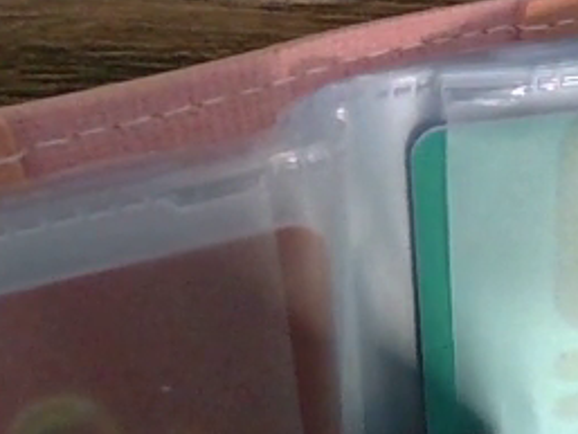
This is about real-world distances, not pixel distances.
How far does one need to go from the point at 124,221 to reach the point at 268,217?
11 mm

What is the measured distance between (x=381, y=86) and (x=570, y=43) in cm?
1.8

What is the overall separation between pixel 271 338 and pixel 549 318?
28mm

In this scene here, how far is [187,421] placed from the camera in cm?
7.4

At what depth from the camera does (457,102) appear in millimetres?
73

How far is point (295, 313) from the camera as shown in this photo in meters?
0.075

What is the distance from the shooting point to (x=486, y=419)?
0.089m

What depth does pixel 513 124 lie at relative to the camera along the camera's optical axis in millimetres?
74

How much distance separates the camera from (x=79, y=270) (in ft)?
0.215

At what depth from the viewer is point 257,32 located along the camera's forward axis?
2.83 inches

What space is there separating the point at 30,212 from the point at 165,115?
1.2 cm

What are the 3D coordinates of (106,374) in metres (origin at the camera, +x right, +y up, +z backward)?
(-0.013, -0.012, -0.070)

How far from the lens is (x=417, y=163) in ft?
0.247

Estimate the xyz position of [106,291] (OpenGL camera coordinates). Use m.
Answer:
(-0.013, -0.005, -0.067)

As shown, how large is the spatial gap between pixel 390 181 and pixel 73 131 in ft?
0.085

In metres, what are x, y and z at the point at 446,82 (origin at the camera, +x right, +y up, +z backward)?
(0.013, 0.011, -0.073)

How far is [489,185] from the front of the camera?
7.7 centimetres
